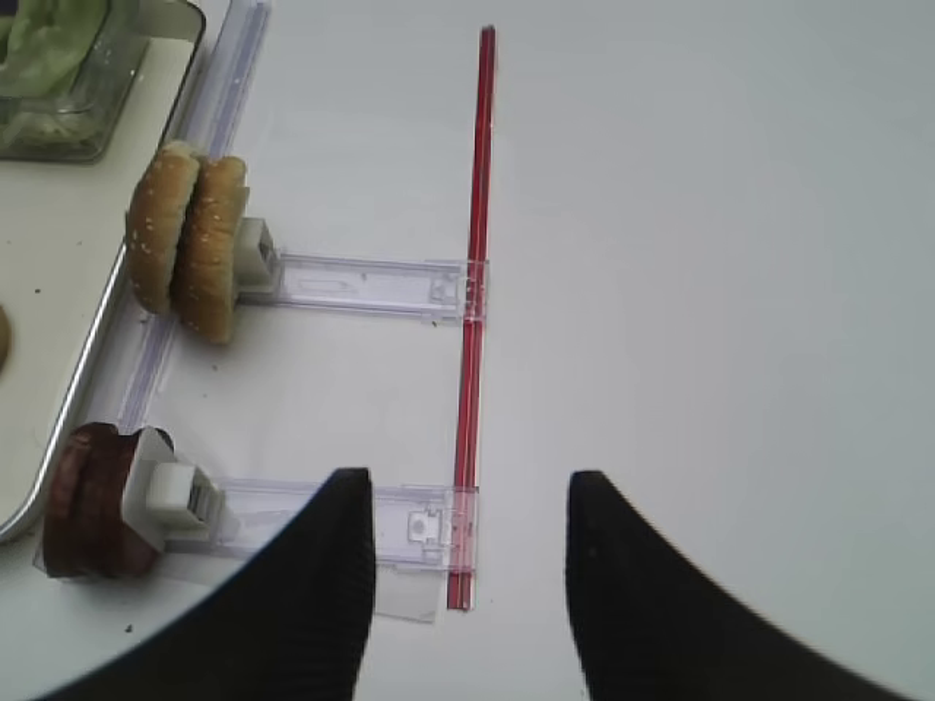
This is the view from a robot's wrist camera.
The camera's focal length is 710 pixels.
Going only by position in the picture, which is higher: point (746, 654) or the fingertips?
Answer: The fingertips are higher in the picture.
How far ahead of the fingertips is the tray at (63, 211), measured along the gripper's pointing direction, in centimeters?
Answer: About 30.9cm along the axis.
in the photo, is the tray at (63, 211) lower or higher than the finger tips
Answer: In the photo, the tray at (63, 211) appears higher than the finger tips.
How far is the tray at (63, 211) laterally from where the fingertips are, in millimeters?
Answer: 231mm left.
